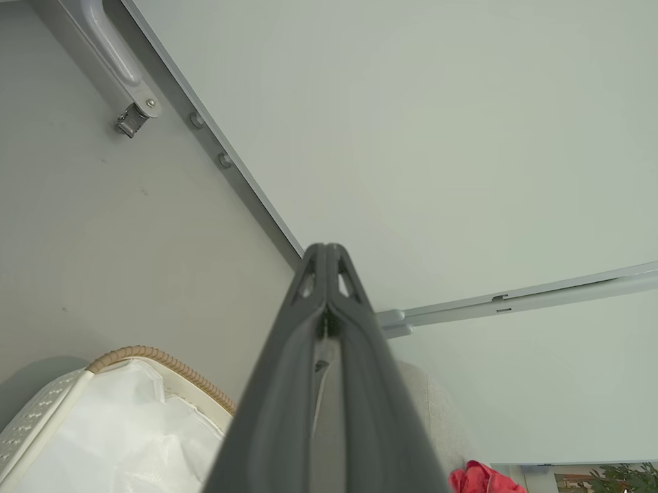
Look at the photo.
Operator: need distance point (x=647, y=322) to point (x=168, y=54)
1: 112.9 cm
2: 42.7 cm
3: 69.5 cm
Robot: 1
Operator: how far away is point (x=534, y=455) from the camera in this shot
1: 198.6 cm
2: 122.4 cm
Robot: 2
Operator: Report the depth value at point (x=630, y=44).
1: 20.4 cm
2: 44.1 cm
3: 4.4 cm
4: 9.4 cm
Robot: 2
